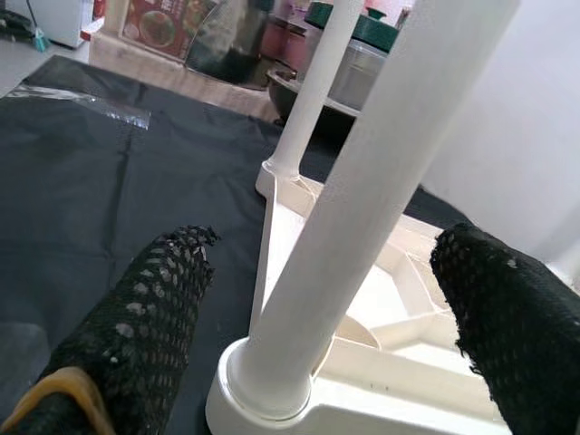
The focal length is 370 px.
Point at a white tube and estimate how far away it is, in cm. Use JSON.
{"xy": [448, 40], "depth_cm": 13.2}
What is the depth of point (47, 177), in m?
0.327
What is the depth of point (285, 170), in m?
0.463
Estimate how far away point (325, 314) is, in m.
0.169
